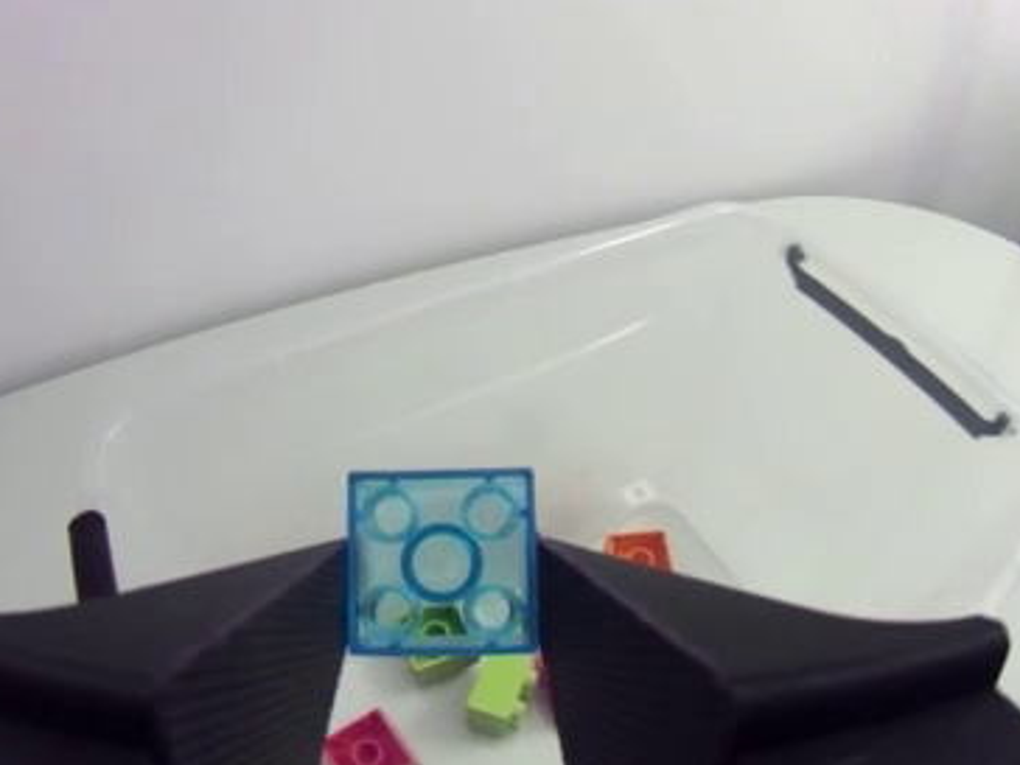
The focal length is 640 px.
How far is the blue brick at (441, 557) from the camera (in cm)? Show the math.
Real size ≈ 3.1 cm
Edge pixels: (441, 472), (441, 657)
Size in pixels = 657 − 472 = 185 px
Distance = focal length × real size / size in pixels = 640 × 3.1 / 185 = 10.7 cm
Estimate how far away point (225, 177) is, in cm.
42.7
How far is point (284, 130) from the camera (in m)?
0.42
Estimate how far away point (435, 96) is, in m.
0.44
